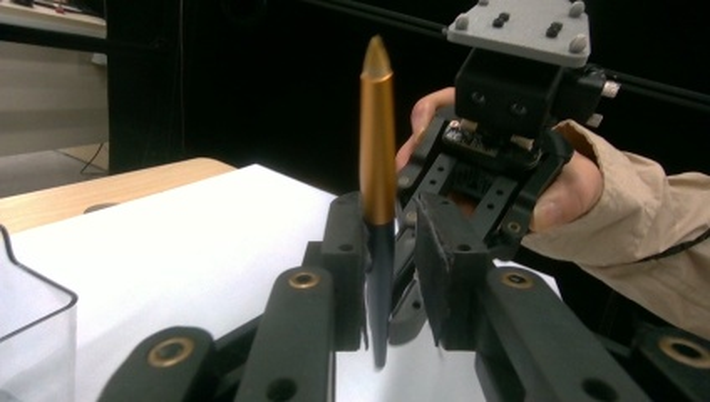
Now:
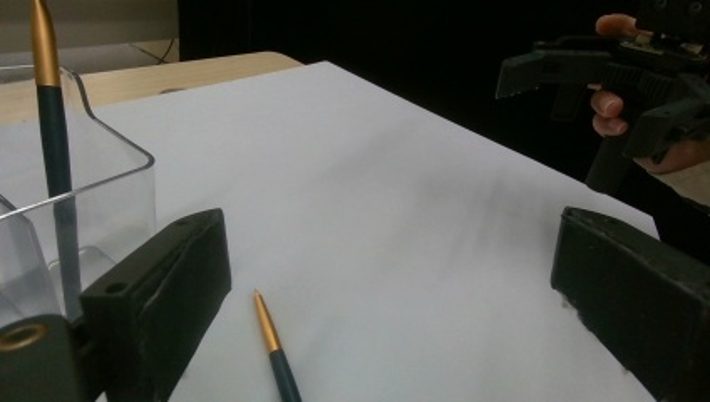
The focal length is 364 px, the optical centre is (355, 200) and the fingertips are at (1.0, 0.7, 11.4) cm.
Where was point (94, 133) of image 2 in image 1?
[14, 277]
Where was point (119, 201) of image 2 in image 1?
[38, 343]
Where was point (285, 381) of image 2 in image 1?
out of view
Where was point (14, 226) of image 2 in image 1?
out of view
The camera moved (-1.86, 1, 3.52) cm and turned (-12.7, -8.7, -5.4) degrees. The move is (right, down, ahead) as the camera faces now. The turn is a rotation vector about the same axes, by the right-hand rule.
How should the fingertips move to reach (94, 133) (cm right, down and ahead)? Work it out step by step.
Match in image 1: (14, 277)
Lens distortion: small
Without the rotation = (14, 277) rotated by (12.7, 8.7, 5.4) degrees = (107, 165)
Shift in y = 165 - 133 = 32 px
Pixels from centre = 165 - 200 = -35 px
Depth = (focal length * move down - pixels from centre * move ahead) / shift = (364 * 1 - (-35) * 3.52) / 32 = (364 - (-123.2)) / 32 = 487.2 / 32 = 15.2 cm
Right of the camera = (x - centre x) * depth / focal length = (94 - 355) * 15.2 / 364 = -10.9 cm
Down from the camera = (y - centre y) * depth / focal length = (133 - 200) * 15.2 / 364 = -2.8 cm
From the fingertips = (right, down, depth) - fingertips = (-10.9, -2.8, 15.2) - (1.0, 0.7, 11.4) = (-11.9, -3.5, 3.8) cm
Would closing now pinch that exact spot? no
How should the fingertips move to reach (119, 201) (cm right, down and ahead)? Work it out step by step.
Match in image 1: (38, 343)
Lens distortion: small
Without the rotation = (38, 343) rotated by (12.7, 8.7, 5.4) degrees = (130, 223)
Shift in y = 223 - 201 = 22 px
Pixels from centre = 223 - 200 = 23 px
Depth = (focal length * move down - pixels from centre * move ahead) / shift = (364 * 1 - 23 * 3.52) / 22 = (364 - 80.96) / 22 = 283.04 / 22 = 12.9 cm
Right of the camera = (x - centre x) * depth / focal length = (119 - 355) * 12.9 / 364 = -8.4 cm
Down from the camera = (y - centre y) * depth / focal length = (201 - 200) * 12.9 / 364 = 0.0 cm
From the fingertips = (right, down, depth) - fingertips = (-8.4, 0.0, 12.9) - (1.0, 0.7, 11.4) = (-9.4, -0.7, 1.5) cm
Would closing now pinch that exact spot? no
